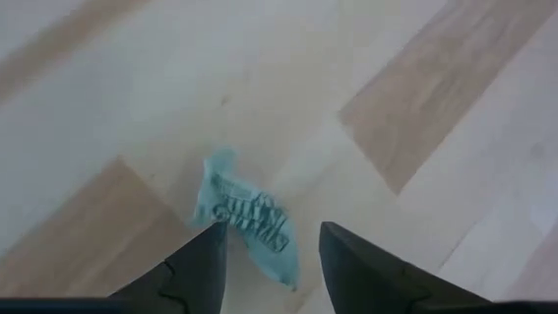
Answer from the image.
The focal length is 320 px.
> Whether the wrapped candy @ (245,219) is to the gripper's right.
No
